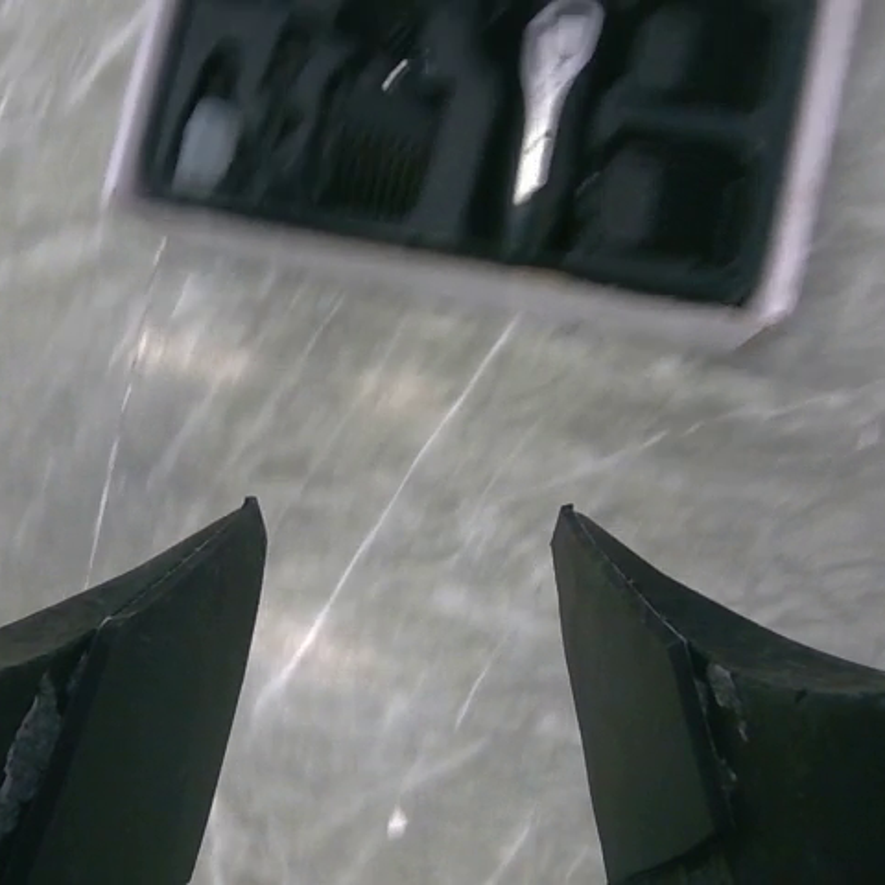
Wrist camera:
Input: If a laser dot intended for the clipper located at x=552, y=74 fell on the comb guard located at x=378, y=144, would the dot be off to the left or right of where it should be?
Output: left
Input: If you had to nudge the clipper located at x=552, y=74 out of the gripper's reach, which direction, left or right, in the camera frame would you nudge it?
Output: right
